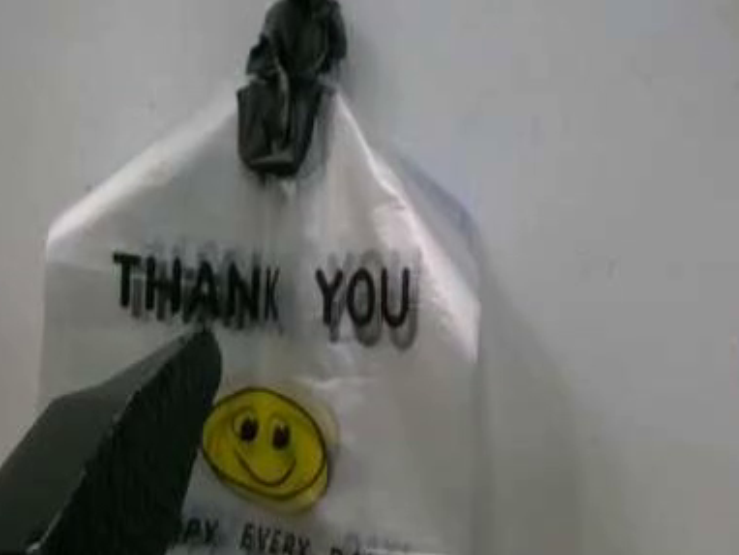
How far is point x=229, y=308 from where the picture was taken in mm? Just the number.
480
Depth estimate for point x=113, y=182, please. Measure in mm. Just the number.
475
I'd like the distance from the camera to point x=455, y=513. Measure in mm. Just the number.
391
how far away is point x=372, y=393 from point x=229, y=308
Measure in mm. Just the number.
126
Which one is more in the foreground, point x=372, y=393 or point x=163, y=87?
point x=372, y=393
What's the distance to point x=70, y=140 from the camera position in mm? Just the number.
544
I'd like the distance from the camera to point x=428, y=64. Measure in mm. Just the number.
484
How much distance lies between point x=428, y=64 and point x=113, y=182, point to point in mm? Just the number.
241
